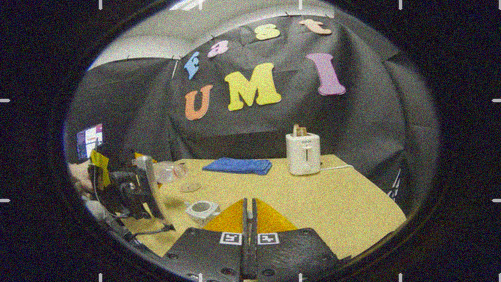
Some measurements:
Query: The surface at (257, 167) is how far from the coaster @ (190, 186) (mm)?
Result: Approx. 301 mm
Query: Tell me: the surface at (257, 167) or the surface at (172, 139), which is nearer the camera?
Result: The surface at (257, 167)
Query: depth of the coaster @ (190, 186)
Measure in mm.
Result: Approx. 414 mm
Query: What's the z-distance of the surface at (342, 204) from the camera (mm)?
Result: Approx. 210 mm
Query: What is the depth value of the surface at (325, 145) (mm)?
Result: Approx. 603 mm
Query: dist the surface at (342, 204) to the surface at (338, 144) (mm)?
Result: Approx. 459 mm
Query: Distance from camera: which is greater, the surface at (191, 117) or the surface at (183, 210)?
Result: The surface at (191, 117)
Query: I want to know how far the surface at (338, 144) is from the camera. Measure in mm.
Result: Approx. 556 mm
